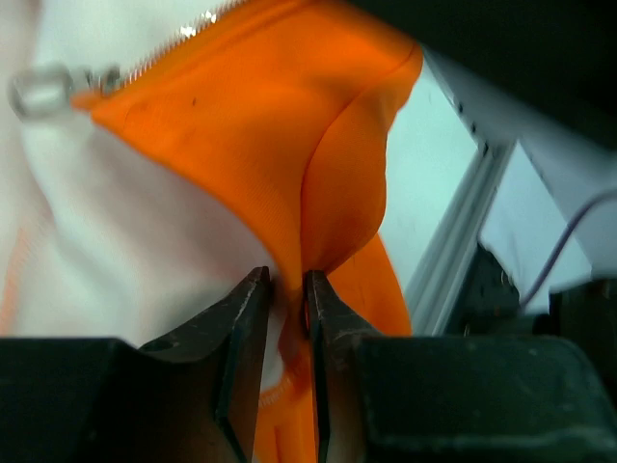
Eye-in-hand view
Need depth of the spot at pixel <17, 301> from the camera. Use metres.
Approx. 0.146 m
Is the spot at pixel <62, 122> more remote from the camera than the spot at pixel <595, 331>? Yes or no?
No
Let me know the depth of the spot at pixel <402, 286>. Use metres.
Approx. 0.289 m
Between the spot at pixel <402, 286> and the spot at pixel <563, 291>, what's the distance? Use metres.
Approx. 0.105 m
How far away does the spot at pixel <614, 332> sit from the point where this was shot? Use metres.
Approx. 0.215 m
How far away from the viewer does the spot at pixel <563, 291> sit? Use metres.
Approx. 0.250 m
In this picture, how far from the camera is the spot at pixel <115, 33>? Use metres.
Approx. 0.187 m
